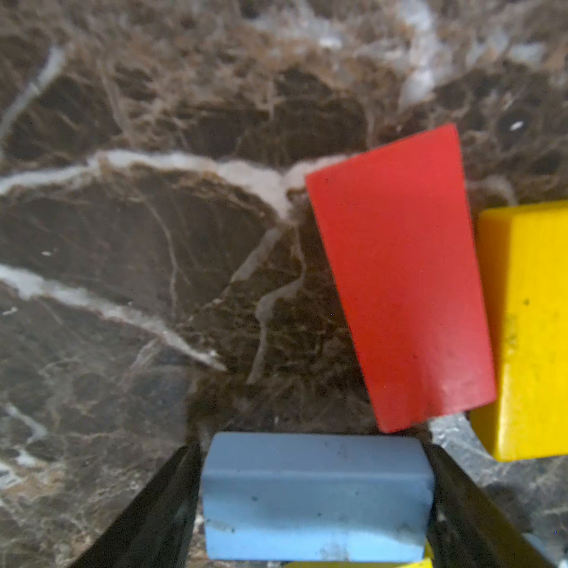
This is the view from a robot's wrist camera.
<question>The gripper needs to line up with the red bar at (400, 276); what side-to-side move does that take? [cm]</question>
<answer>Something like 1.9 cm to the right.</answer>
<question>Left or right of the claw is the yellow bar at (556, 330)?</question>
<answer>Right!</answer>
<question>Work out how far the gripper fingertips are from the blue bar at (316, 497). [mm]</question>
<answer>Looks like 13 mm.</answer>
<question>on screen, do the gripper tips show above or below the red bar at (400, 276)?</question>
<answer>The gripper tips appear below the red bar at (400, 276) in the shot.</answer>
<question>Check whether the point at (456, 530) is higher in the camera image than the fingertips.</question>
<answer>No.</answer>
